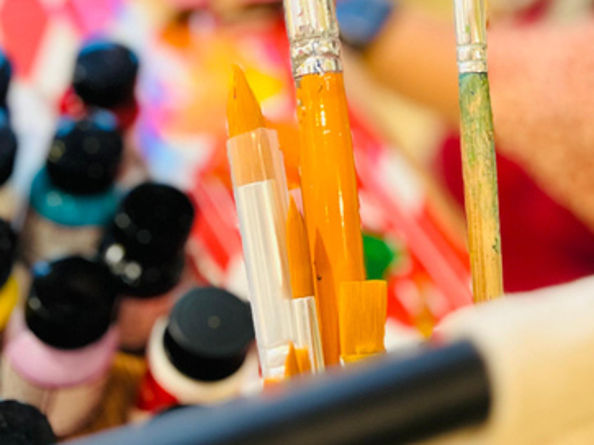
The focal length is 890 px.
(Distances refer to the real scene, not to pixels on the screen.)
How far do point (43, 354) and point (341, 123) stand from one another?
20 cm

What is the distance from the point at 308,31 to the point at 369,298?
0.07 metres

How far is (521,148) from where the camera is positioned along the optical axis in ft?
1.64

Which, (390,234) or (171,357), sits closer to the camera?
(171,357)

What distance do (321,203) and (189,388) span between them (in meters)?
0.17

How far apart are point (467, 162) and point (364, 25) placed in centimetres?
38

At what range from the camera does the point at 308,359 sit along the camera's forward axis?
24cm

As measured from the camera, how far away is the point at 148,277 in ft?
1.41

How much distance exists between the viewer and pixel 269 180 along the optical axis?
248 millimetres

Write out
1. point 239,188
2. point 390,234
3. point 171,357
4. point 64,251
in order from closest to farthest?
point 239,188, point 171,357, point 64,251, point 390,234

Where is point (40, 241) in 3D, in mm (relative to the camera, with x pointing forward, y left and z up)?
(467, 126, -8)

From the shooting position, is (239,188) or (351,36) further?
(351,36)

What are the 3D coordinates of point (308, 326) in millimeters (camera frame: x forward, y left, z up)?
(246, -3, -28)

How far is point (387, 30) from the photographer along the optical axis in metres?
0.61

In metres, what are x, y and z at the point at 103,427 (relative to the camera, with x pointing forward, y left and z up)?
(0.43, 0.09, -0.09)

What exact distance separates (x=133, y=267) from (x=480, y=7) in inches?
9.3

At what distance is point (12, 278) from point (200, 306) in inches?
3.8

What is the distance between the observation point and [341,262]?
0.25 meters

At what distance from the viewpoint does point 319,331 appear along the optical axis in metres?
0.25

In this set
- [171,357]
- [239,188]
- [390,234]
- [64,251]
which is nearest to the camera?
[239,188]

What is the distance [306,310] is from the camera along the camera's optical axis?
0.25 m

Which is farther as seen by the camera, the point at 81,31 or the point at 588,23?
the point at 81,31

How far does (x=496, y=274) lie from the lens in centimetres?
25
